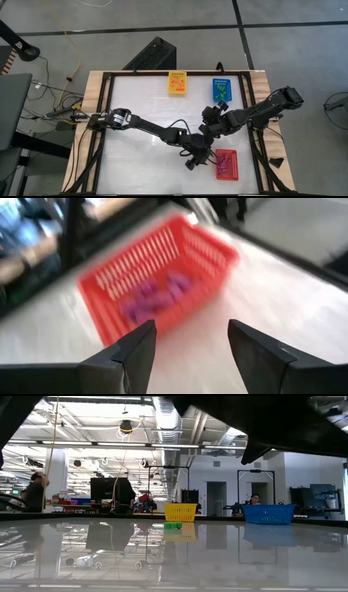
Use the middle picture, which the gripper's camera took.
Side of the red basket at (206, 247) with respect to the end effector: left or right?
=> Right.
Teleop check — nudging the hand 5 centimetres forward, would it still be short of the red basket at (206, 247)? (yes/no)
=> Yes.
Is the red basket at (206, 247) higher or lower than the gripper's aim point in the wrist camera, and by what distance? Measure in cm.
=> 4.1 centimetres up.
